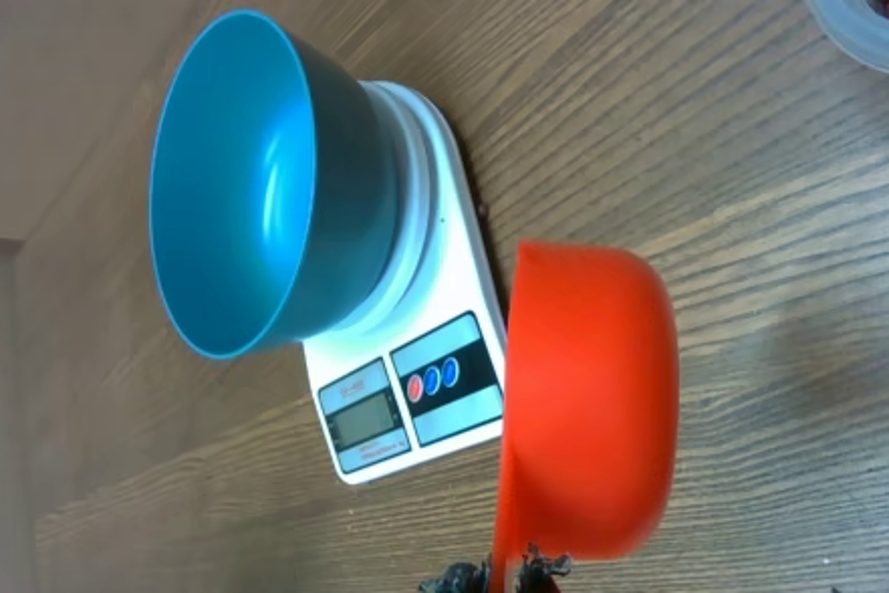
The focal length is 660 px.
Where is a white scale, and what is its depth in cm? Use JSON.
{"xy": [406, 364], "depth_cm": 35.5}
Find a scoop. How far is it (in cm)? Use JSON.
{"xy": [589, 410], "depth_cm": 10.3}
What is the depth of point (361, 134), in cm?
29.1
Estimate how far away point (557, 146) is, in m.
0.316
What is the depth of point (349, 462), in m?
0.393
